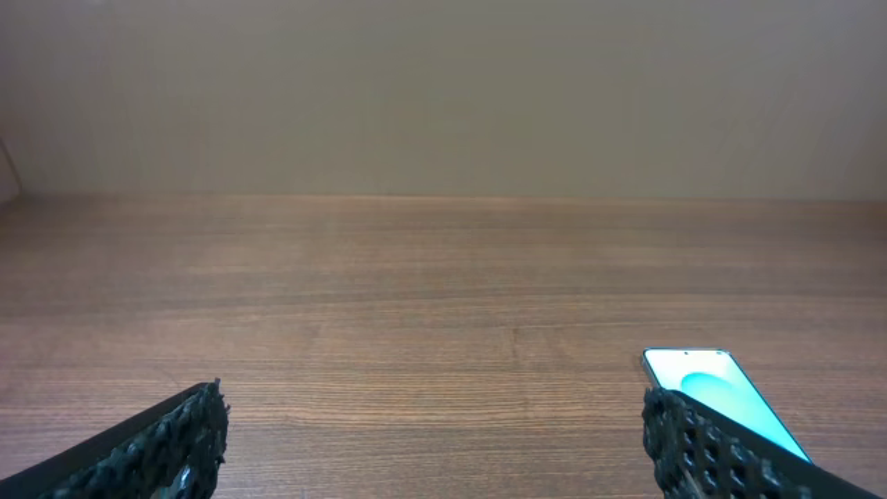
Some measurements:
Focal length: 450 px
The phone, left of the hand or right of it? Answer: Right
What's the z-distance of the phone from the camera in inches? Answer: 13.3 inches
